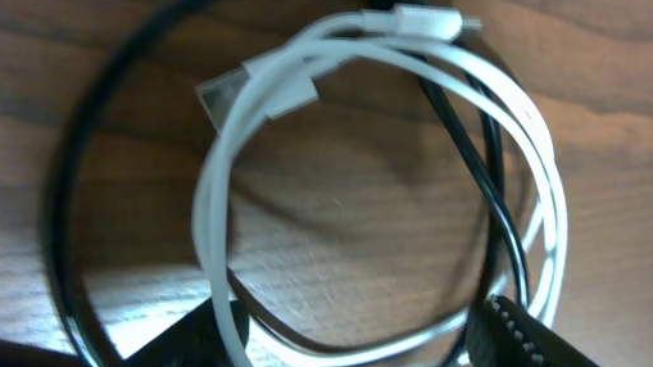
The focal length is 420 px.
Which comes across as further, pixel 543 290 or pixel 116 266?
pixel 543 290

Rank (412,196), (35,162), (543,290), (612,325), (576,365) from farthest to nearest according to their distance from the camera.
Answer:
(612,325) > (543,290) > (412,196) > (35,162) > (576,365)

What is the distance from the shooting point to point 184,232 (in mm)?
107

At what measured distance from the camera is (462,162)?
0.419ft

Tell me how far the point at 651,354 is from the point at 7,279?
251 millimetres

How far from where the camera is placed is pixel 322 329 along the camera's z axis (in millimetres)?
127

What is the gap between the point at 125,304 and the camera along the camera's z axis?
0.11m

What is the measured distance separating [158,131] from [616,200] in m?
0.16

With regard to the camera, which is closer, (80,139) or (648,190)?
(80,139)

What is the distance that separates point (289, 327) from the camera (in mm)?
123

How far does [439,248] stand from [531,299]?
4.9 centimetres

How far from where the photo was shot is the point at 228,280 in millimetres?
114

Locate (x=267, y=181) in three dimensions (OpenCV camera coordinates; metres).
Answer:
(-0.015, -0.001, 0.111)

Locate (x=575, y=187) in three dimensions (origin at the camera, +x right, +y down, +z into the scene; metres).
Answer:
(0.091, 0.002, 0.146)

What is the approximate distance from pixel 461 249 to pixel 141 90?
104 mm

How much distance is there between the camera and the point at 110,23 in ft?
0.30

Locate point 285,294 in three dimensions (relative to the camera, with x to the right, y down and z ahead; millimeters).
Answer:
(-11, 31, 120)

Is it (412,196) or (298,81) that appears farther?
(412,196)

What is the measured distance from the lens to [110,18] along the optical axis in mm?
91

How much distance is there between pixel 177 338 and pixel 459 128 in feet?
0.30

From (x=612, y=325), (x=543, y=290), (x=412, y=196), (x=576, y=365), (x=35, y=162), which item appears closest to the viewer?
(x=576, y=365)

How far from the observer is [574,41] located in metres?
0.13

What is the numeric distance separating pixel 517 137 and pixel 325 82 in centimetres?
6.2
